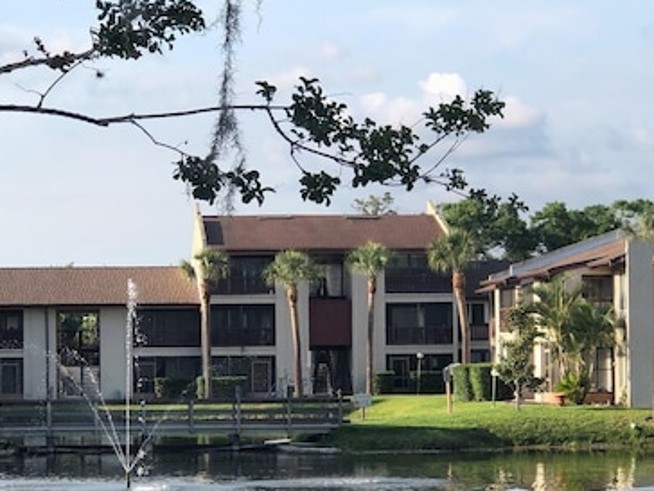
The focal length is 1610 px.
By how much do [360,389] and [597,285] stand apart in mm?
18945

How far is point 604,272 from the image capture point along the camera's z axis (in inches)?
2355

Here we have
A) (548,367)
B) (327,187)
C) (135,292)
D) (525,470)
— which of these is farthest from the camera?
(135,292)

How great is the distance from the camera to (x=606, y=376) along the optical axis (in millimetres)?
60016

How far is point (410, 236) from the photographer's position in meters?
79.3

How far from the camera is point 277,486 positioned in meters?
36.7

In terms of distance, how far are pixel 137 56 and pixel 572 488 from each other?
2711 centimetres

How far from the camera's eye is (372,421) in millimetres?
57056

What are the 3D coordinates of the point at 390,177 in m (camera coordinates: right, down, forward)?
(0.36, -0.39, 9.27)

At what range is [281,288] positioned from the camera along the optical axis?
76.7 m

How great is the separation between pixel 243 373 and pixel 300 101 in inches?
2710

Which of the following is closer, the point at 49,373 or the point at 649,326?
the point at 649,326

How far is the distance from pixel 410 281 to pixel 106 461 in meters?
32.7

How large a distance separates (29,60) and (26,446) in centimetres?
4361

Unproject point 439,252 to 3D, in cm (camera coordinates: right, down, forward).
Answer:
(500, 33, 7210)

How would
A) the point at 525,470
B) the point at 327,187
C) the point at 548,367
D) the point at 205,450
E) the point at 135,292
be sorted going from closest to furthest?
the point at 327,187
the point at 525,470
the point at 205,450
the point at 548,367
the point at 135,292

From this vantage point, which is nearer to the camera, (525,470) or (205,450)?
(525,470)

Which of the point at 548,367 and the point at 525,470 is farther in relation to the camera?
the point at 548,367

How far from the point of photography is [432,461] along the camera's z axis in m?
45.3

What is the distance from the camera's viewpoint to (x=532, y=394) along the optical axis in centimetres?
6426

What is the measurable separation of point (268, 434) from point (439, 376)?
80.1ft

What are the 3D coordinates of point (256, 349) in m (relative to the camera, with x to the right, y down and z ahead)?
(-3.42, 5.03, 77.47)

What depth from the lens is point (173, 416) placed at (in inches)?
2108
